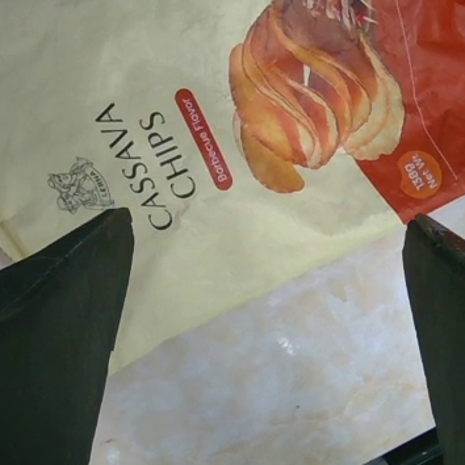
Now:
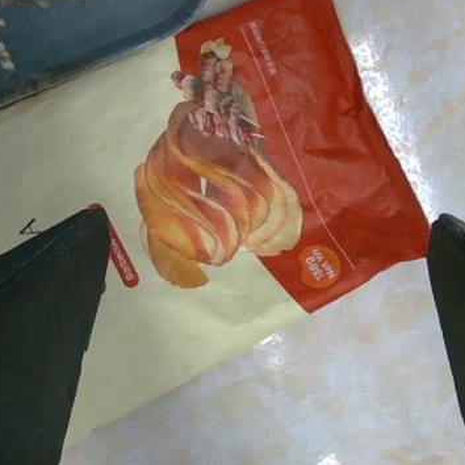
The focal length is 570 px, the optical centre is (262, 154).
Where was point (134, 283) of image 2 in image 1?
[227, 184]
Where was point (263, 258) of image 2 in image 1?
[361, 162]
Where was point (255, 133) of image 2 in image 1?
[367, 16]
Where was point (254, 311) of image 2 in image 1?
[350, 221]
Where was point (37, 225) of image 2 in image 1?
[116, 112]
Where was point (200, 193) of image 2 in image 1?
[301, 84]
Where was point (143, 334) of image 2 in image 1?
[231, 242]
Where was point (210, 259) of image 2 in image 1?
[307, 161]
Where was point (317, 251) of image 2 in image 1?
[417, 157]
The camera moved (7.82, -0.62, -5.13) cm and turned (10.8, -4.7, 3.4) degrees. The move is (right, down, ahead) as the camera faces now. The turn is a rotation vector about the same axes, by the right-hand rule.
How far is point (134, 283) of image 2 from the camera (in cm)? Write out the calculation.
Match in image 1: (227, 184)
Lens distortion: small
With the camera's turn undone = (227, 184) rotated by (-10.8, 4.7, -3.4) degrees = (279, 295)
Disparity in x = 279 - 134 = 145 px
Pixels from centre = 279 - 262 = 17 px
Depth = (focal length * move right - pixels from centre * move ahead) / disparity = (570 * 7.82 - 17 * (-5.13)) / 145 = (4457.4 - (-87.21)) / 145 = 4544.61 / 145 = 31.3 cm
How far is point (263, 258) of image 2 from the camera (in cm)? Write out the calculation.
Match in image 1: (361, 162)
Lens distortion: small
With the camera's turn undone = (361, 162) rotated by (-10.8, 4.7, -3.4) degrees = (416, 265)
Disparity in x = 416 - 263 = 153 px
Pixels from centre = 416 - 262 = 154 px
Depth = (focal length * move right - pixels from centre * move ahead) / disparity = (570 * 7.82 - 154 * (-5.13)) / 153 = (4457.4 - (-790.02)) / 153 = 5247.42 / 153 = 34.3 cm
